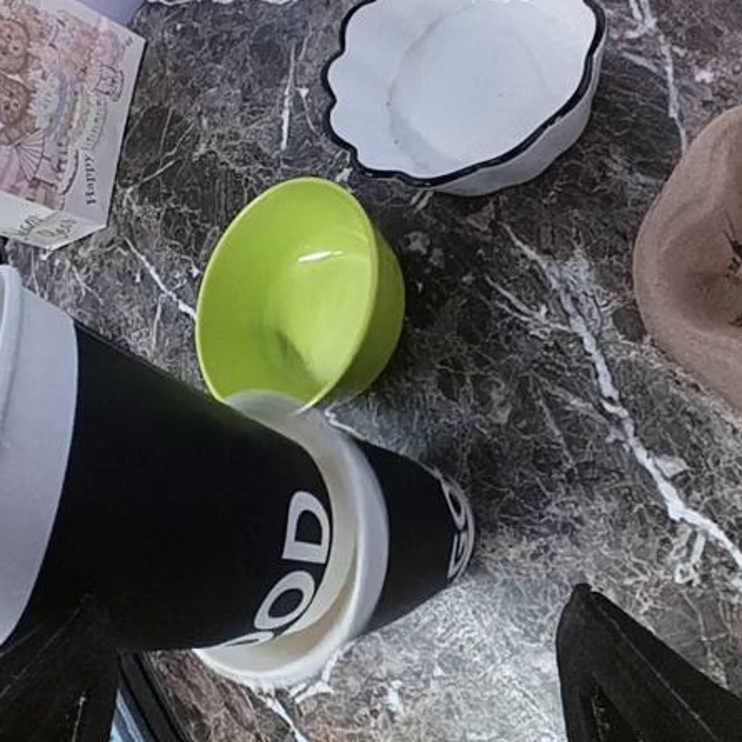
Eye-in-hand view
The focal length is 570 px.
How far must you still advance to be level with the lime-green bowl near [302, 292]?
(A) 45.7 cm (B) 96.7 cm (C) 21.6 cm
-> (C) 21.6 cm
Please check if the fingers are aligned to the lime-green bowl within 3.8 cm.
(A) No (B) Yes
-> (B) Yes
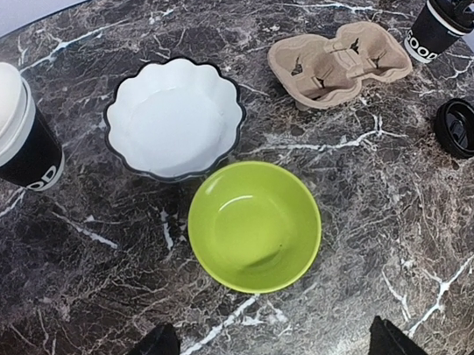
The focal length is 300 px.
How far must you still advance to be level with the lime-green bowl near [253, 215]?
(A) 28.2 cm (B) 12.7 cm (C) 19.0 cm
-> (C) 19.0 cm
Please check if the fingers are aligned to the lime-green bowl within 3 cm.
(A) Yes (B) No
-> (B) No
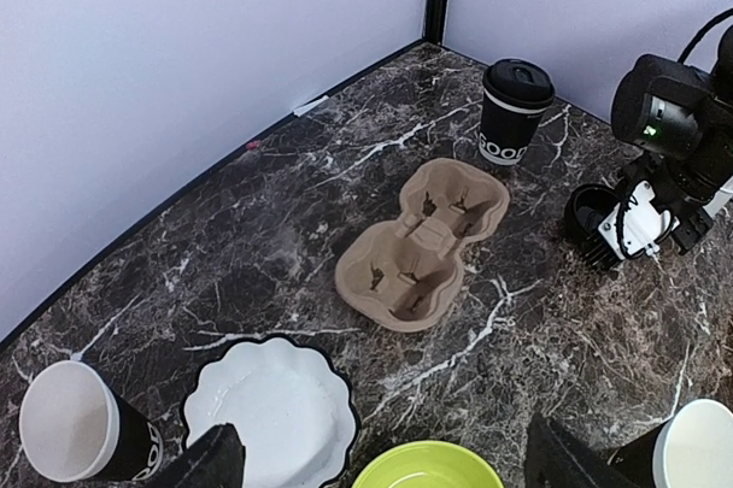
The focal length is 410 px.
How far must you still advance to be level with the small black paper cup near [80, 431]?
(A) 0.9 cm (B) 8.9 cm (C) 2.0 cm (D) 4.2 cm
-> (B) 8.9 cm
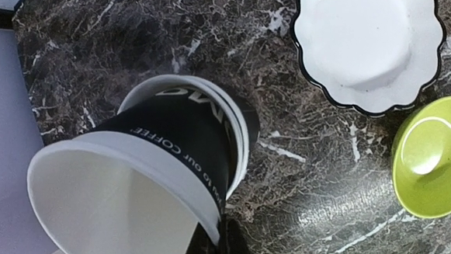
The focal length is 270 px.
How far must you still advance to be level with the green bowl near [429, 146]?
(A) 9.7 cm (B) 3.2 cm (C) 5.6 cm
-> (A) 9.7 cm
